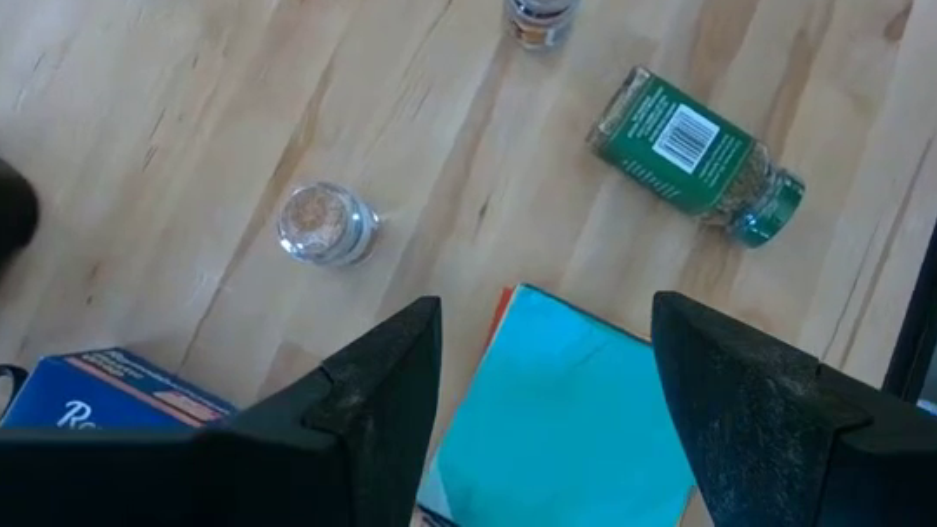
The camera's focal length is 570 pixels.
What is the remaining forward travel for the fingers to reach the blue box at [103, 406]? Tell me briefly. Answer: Approx. 0.110 m.
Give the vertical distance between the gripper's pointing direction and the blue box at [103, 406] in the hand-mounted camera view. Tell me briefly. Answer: Should be 0.110 m down.
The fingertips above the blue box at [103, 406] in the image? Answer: Yes.
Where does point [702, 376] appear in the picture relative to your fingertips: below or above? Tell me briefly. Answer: Point [702, 376] appears below the fingertips in the picture.
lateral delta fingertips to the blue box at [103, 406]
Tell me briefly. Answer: Just about 0.184 m to the left.
